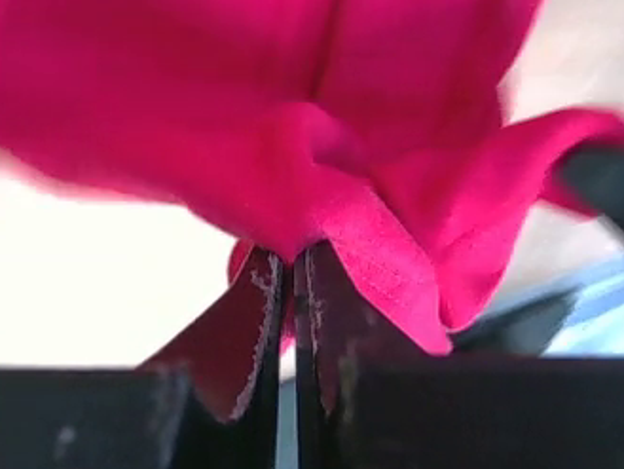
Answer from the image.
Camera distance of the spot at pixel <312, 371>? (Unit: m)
0.084 m

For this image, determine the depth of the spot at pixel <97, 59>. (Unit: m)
0.206 m

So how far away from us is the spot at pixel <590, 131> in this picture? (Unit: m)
0.236 m

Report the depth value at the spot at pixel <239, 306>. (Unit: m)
0.104 m

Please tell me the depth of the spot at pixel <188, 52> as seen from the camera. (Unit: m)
0.220 m

